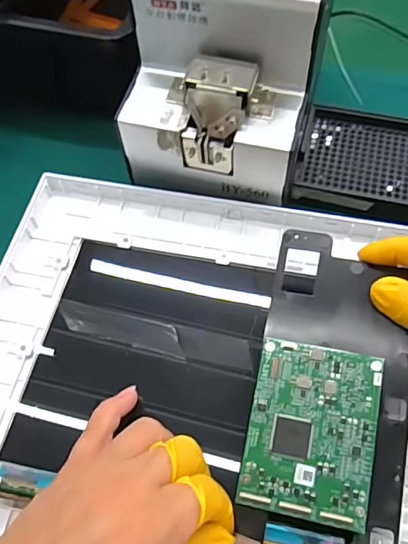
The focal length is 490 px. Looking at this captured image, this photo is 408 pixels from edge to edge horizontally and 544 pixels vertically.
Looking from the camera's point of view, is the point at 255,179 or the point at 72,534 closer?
the point at 72,534

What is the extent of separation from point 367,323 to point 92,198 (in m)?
0.229

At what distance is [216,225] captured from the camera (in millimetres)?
378

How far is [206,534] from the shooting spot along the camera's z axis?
23.9 cm

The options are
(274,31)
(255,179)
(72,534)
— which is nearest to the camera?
(72,534)

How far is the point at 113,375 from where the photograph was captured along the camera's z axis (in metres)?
2.438

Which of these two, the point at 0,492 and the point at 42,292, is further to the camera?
the point at 42,292

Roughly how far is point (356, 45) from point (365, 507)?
2.707 feet

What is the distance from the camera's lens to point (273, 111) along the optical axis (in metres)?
0.338

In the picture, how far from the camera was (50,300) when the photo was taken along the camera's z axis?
0.352 metres

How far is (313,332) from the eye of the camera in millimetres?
298

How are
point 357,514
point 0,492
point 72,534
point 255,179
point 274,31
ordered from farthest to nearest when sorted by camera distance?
point 255,179
point 274,31
point 0,492
point 357,514
point 72,534

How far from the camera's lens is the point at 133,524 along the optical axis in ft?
0.703

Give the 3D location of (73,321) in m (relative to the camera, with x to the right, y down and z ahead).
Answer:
(-0.305, 0.119, 1.152)

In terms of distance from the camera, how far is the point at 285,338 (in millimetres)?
299

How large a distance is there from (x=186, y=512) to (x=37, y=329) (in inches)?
6.77

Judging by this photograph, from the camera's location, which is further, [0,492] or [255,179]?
[255,179]

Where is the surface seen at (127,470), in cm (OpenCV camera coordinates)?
(-3.7, 9.8, 23.8)

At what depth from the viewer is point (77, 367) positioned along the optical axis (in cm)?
248.0

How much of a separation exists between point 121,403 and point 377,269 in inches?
7.01

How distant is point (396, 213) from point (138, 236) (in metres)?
0.201

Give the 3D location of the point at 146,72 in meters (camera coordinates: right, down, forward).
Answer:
(-0.041, -0.145, 0.365)

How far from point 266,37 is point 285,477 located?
0.894ft
